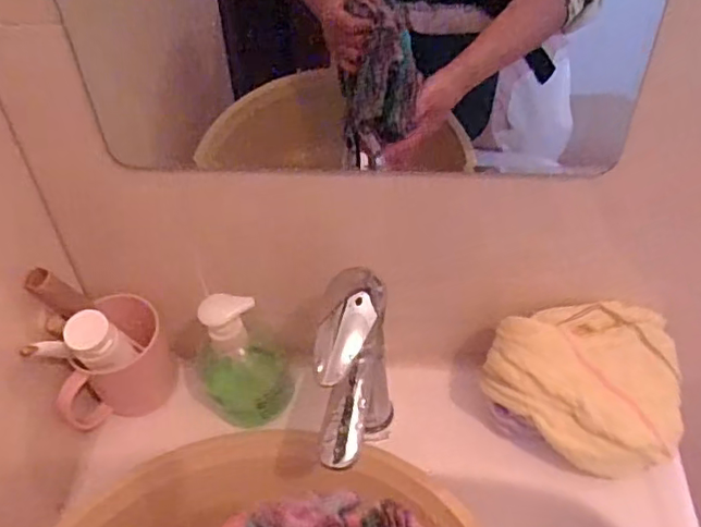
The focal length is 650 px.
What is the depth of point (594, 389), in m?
0.535
